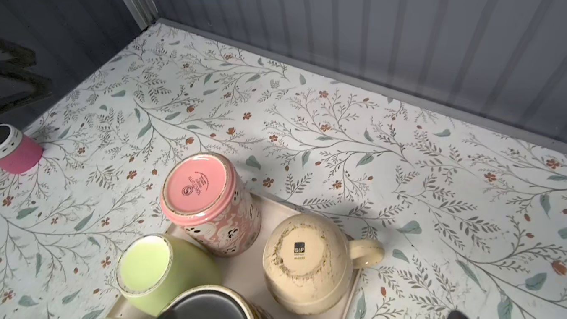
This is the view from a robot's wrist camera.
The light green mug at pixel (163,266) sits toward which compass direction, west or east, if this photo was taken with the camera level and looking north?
West

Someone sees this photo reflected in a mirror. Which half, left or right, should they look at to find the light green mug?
Right

